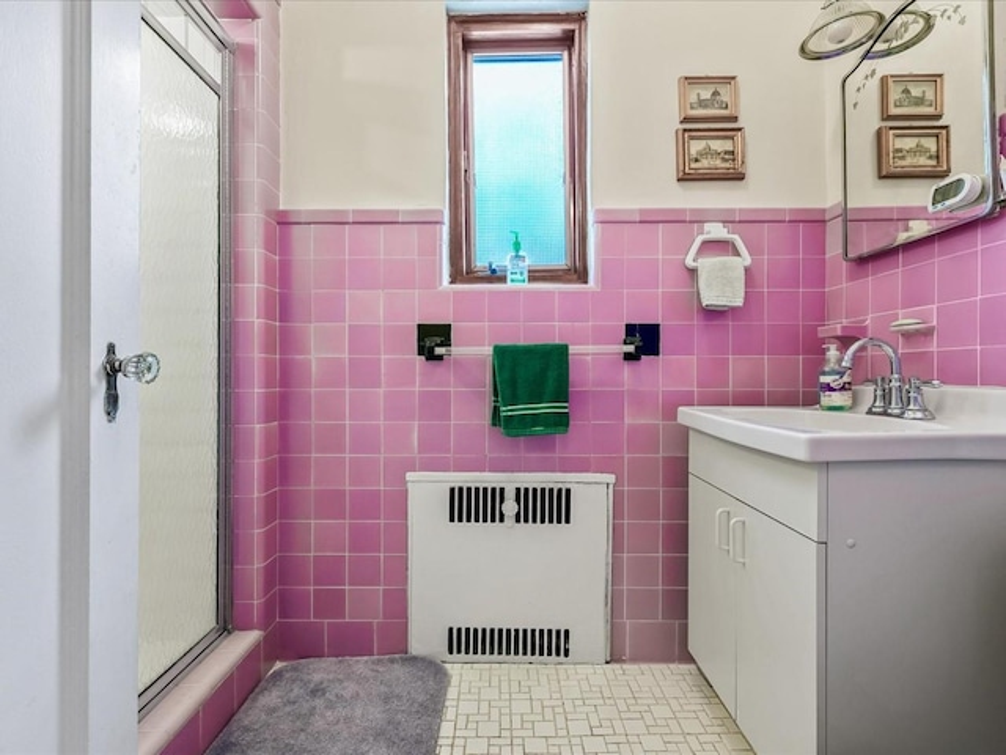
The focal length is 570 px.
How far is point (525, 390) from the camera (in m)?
1.663
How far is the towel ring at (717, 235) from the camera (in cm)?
172.9
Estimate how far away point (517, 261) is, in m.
1.821
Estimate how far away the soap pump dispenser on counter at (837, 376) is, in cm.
155.8
